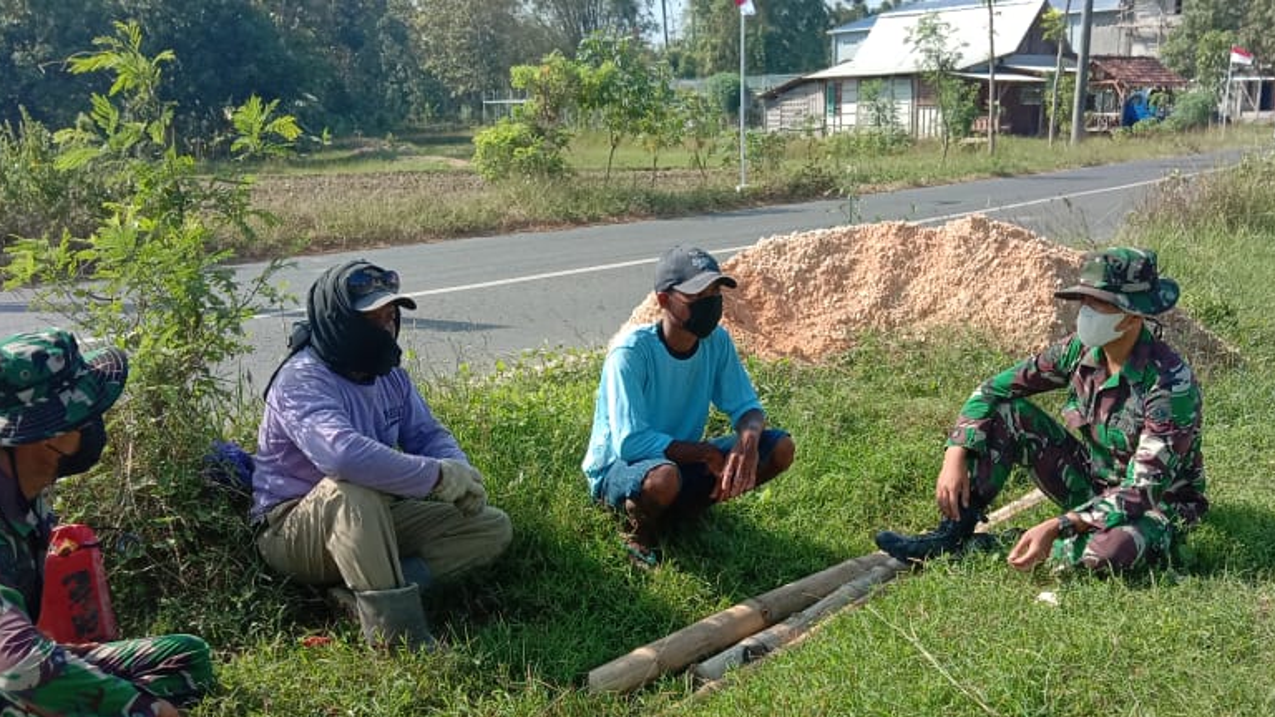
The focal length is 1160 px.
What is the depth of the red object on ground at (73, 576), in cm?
299.6
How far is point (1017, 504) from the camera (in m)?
4.990
